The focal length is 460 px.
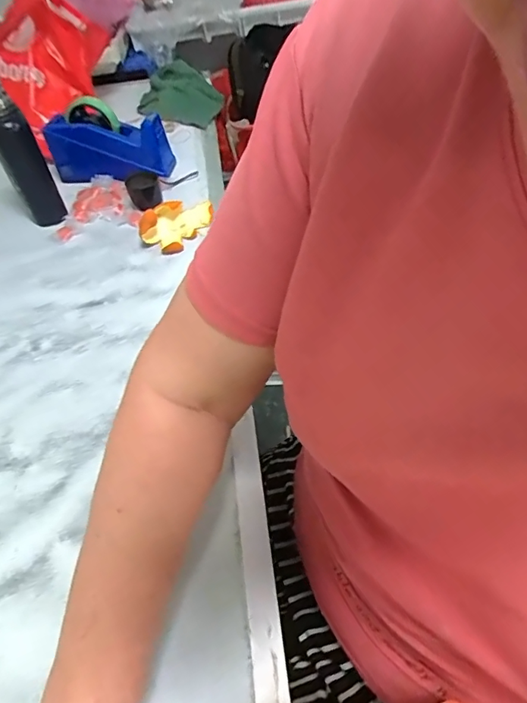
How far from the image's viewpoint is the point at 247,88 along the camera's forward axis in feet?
3.331

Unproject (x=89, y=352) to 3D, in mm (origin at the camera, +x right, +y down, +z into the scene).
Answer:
(-211, 2, 559)

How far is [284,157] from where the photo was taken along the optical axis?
0.721 feet

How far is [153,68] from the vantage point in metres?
1.197

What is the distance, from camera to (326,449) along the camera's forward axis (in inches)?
10.66

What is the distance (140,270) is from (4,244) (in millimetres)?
251

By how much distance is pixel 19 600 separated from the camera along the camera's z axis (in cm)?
38.1

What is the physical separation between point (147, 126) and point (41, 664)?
73.9 centimetres

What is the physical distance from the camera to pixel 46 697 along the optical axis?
28.4cm

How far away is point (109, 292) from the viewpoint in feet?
2.050

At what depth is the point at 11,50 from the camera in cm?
86.9

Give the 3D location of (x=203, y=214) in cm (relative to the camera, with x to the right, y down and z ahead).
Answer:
(-9.2, -21.1, 70.9)

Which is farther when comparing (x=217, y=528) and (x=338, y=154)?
(x=217, y=528)

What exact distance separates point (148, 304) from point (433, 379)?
468 mm

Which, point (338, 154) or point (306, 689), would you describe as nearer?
point (338, 154)

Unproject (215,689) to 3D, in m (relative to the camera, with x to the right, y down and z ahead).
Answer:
(-0.036, 0.254, 0.347)

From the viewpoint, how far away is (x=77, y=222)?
2.391ft

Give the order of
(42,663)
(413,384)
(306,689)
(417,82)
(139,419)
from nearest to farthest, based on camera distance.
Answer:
(417,82), (413,384), (139,419), (42,663), (306,689)

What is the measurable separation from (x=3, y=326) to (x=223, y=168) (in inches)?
20.37

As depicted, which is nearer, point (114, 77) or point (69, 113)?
point (69, 113)

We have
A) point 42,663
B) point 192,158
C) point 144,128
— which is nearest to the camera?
point 42,663

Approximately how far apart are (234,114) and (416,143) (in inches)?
38.34

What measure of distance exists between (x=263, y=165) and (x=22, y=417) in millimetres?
409
